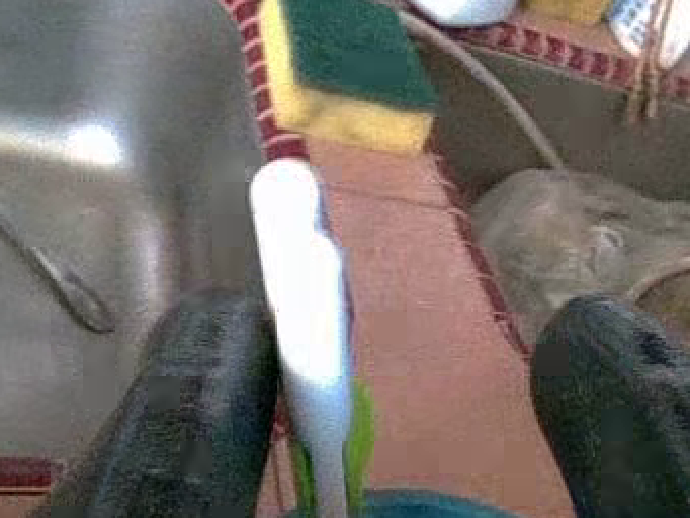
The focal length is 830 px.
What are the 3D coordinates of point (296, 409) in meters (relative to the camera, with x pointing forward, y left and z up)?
(0.096, 0.006, -0.018)

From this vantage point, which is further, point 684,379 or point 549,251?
point 549,251

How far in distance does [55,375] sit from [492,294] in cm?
22.0

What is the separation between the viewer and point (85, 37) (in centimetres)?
44.5

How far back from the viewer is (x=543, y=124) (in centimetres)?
57.4

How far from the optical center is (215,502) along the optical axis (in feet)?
0.212

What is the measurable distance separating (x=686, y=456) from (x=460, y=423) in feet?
0.682

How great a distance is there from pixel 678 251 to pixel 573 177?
3.95 inches

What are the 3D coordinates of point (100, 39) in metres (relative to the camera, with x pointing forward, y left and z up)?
(0.445, 0.133, 0.120)

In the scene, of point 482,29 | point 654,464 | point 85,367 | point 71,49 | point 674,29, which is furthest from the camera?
point 674,29

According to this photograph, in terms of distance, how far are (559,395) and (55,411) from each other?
1.122ft

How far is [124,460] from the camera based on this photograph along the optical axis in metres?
0.066

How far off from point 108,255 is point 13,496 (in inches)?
10.91

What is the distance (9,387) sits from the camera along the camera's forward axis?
0.388 m

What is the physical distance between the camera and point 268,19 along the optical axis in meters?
0.388

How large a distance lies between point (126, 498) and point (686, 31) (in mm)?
601

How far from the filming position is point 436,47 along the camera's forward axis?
484mm

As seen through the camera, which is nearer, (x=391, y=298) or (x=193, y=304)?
(x=193, y=304)

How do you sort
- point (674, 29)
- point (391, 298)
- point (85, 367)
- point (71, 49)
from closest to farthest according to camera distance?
1. point (391, 298)
2. point (85, 367)
3. point (71, 49)
4. point (674, 29)

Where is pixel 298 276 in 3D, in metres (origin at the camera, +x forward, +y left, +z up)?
(0.093, 0.005, -0.002)

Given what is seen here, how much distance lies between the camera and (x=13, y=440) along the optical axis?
0.374 meters

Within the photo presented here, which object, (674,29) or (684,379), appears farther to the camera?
(674,29)

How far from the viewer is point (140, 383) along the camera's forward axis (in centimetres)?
7.6
